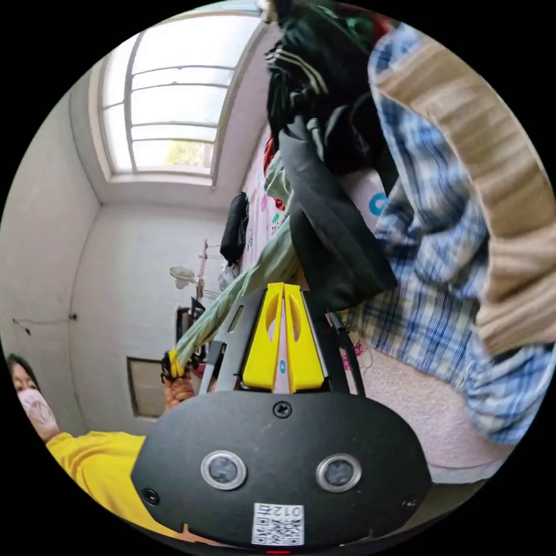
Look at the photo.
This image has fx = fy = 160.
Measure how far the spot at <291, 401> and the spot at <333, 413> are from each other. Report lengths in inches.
Around 0.6in, point to point.
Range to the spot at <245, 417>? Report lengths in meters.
0.041m from the camera.
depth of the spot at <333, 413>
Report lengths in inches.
Its depth is about 1.6in.
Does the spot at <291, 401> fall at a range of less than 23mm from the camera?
No.
